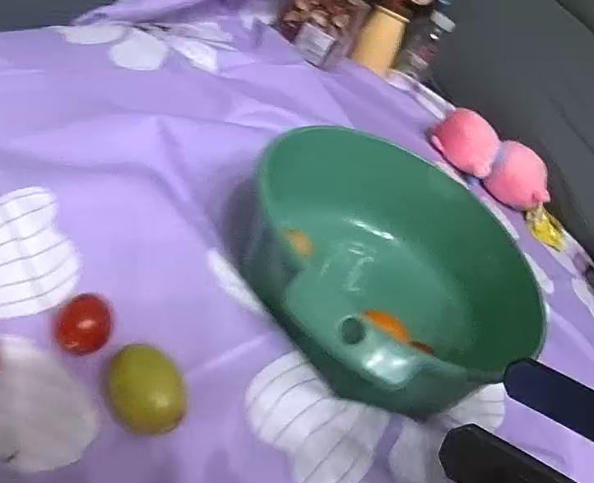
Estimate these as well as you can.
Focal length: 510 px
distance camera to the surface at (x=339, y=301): 0.22 meters
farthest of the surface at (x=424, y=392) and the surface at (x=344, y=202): the surface at (x=344, y=202)
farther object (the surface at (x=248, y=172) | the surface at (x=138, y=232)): the surface at (x=248, y=172)
